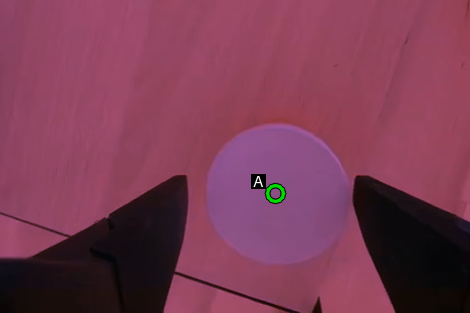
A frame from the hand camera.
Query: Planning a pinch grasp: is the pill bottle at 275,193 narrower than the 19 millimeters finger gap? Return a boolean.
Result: false
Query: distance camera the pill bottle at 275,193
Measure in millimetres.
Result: 101 millimeters
